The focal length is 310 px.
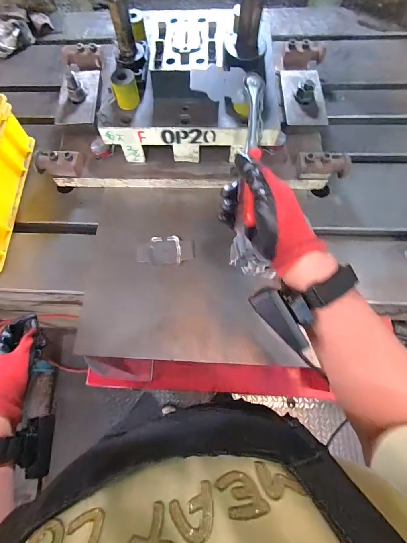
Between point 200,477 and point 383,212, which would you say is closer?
point 200,477

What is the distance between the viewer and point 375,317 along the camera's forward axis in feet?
1.146

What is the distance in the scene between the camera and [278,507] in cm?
22.2

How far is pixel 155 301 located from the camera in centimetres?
56.2

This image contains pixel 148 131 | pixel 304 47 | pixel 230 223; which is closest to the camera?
pixel 230 223

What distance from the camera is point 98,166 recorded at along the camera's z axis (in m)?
0.624

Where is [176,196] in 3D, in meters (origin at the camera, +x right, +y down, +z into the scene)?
(-0.058, -0.163, 0.633)

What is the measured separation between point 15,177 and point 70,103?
0.198 m

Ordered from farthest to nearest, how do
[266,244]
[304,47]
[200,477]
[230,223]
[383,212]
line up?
[304,47] → [383,212] → [230,223] → [266,244] → [200,477]

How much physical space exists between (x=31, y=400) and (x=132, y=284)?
4.263ft

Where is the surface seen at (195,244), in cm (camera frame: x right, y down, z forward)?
(-1.7, -5.7, 59.0)

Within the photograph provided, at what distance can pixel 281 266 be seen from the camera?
34.7 cm

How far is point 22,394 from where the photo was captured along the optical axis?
44.6 cm

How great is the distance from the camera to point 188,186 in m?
0.615

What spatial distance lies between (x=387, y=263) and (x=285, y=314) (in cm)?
37.3

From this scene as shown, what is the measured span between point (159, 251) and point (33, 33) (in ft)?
2.683

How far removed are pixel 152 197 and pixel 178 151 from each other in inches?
4.48

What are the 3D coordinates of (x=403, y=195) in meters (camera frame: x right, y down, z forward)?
(0.383, -0.152, 0.602)

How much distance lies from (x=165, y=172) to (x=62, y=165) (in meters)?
0.206

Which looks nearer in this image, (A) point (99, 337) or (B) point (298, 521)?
(B) point (298, 521)

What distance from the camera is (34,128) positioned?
0.651 metres

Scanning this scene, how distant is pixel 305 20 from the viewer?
83.7 centimetres

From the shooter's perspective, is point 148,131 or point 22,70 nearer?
point 148,131
